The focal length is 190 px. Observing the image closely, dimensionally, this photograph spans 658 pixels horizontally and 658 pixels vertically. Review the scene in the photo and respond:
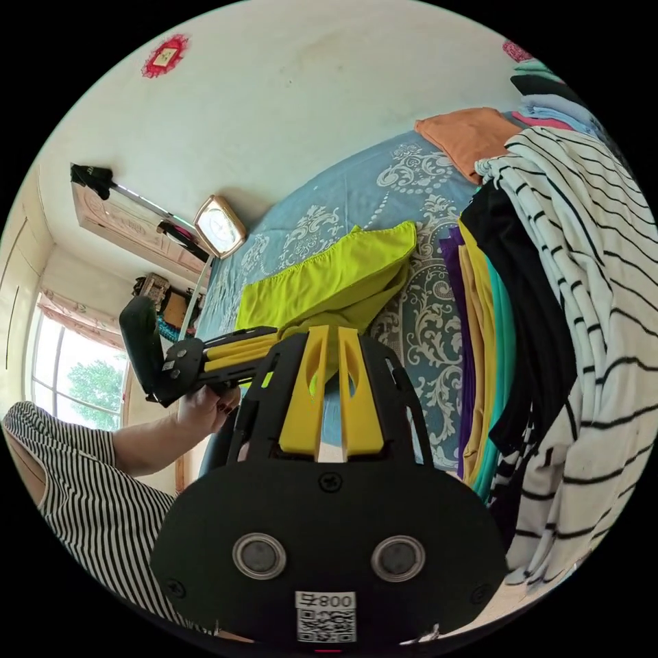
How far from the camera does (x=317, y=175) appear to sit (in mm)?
826

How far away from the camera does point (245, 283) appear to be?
0.903 meters

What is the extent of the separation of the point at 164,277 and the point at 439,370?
10.930ft

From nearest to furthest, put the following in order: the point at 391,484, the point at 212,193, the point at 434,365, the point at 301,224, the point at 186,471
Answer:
1. the point at 391,484
2. the point at 434,365
3. the point at 301,224
4. the point at 212,193
5. the point at 186,471

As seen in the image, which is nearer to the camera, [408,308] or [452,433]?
[452,433]

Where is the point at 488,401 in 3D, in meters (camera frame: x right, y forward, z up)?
(0.186, 0.176, -0.080)

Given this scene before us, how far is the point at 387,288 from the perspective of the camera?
35.4 centimetres

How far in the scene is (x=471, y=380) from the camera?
8.85 inches

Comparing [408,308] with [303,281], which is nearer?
[408,308]

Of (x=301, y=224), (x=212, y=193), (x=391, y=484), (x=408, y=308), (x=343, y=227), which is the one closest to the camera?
(x=391, y=484)

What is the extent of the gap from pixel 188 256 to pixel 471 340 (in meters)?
2.610

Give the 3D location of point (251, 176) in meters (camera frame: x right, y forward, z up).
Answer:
(-0.479, 0.860, 0.943)

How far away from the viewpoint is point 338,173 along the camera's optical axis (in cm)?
69.8

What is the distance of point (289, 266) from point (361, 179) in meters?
0.440

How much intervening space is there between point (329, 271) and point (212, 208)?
3.921 ft

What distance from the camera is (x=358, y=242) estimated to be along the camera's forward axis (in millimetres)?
433

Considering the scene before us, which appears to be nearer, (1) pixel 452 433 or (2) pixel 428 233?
(1) pixel 452 433

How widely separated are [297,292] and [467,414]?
0.509 metres

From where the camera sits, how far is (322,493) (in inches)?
1.67

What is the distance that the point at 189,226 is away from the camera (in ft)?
4.005

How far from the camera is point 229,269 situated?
1.174m

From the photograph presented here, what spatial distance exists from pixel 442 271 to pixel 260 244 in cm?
96.7

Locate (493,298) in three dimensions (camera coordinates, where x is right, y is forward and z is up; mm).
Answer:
(172, 160, 39)
